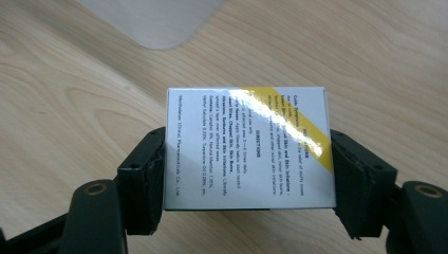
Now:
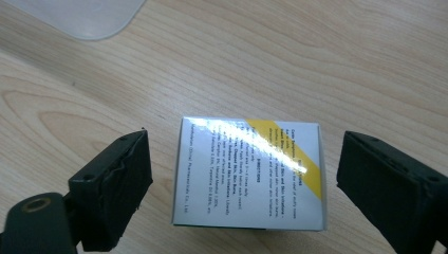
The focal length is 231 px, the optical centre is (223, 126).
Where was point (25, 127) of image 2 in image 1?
[82, 121]
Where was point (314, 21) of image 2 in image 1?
[350, 53]
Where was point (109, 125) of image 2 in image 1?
[155, 128]
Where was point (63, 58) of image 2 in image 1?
[121, 64]
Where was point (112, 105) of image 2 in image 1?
[160, 110]
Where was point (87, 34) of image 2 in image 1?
[143, 45]
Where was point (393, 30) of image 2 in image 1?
[426, 68]
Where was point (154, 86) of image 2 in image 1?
hidden
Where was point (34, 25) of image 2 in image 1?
[99, 33]
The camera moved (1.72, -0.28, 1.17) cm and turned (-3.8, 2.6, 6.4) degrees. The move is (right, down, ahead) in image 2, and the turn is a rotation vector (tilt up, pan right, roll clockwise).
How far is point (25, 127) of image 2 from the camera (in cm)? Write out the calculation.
Same point in image 1: (82, 121)
Lens distortion: small
Without the rotation = (82, 121) rotated by (3.8, -2.6, -6.4) degrees = (66, 122)
Shift in x = 66 − 25 = 41 px
Pixels from centre = 66 − 223 = -157 px
Depth = (focal length × move right − pixels from centre × move ahead) ÷ shift = (231 × 1.72 − (-157) × 1.17) ÷ 41 = (397.32 − (-183.69)) ÷ 41 = 581.01 ÷ 41 = 14.2 cm
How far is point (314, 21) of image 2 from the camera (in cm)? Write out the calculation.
Same point in image 1: (350, 53)
Lens distortion: small
Without the rotation = (350, 53) rotated by (3.8, -2.6, -6.4) degrees = (330, 24)
Shift in x = 330 − 314 = 16 px
Pixels from centre = 330 − 223 = 107 px
Depth = (focal length × move right − pixels from centre × move ahead) ÷ shift = (231 × 1.72 − 107 × 1.17) ÷ 16 = (397.32 − 125.19) ÷ 16 = 272.13 ÷ 16 = 17.0 cm
